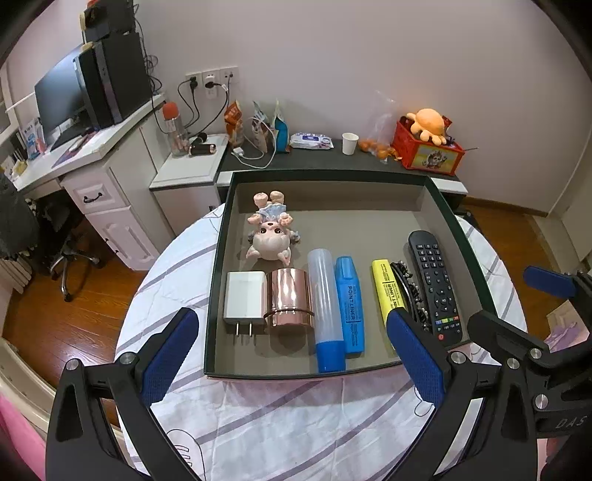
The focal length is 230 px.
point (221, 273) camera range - 208mm.
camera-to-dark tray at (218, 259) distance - 204mm.
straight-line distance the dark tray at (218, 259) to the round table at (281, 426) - 167mm.
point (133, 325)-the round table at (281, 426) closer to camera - The round table at (281, 426).
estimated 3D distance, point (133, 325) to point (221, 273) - 135mm.
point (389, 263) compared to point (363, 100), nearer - Point (389, 263).
